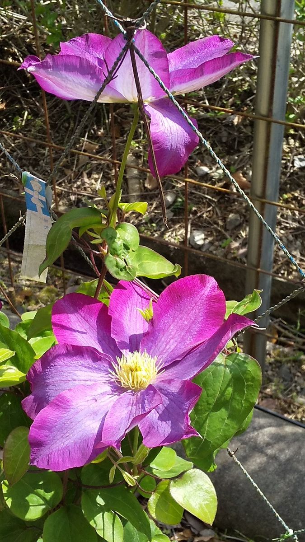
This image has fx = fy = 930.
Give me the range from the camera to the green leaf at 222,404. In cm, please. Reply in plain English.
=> It's roughly 60.3 centimeters from the lens.
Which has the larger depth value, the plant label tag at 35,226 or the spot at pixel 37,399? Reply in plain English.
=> That's the plant label tag at 35,226.
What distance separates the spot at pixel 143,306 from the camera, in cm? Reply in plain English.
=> Close to 63.6 centimeters.
